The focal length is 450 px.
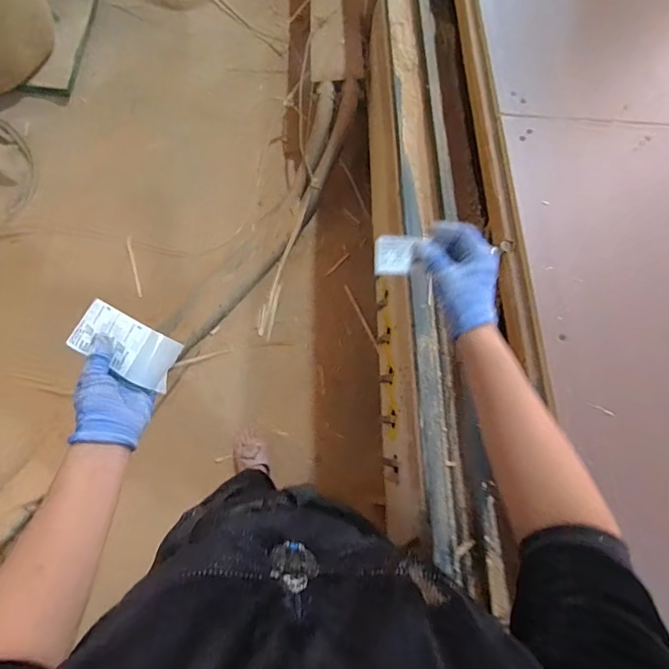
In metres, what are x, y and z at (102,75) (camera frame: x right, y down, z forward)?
(-0.892, -0.997, 1.729)

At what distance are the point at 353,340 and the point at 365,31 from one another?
1044mm

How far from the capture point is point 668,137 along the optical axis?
32.10 inches

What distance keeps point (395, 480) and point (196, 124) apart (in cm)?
144.8

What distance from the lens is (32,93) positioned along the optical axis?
5.427ft

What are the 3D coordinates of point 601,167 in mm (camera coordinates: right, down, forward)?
(468, -293, 788)

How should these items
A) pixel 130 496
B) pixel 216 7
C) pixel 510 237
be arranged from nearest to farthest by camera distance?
pixel 510 237
pixel 130 496
pixel 216 7

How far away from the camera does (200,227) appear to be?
5.206 ft

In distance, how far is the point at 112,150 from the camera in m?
1.643

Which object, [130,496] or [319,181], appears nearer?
[130,496]

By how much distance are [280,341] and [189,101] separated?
99.8cm

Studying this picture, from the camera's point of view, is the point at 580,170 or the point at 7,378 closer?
the point at 580,170

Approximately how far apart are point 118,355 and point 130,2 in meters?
2.062

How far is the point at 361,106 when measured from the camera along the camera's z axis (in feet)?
5.129

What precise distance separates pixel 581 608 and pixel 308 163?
4.768ft

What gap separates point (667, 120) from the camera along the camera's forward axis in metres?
0.821

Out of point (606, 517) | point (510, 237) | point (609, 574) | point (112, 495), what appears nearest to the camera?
point (609, 574)

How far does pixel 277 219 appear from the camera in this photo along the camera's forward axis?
1.554 metres

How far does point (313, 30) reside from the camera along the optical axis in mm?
1507

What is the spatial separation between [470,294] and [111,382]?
1.277ft

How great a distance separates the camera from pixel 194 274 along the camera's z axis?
1.540 m

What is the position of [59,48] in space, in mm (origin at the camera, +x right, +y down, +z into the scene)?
(-1050, -1094, 1716)

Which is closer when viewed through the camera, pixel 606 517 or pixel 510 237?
pixel 606 517
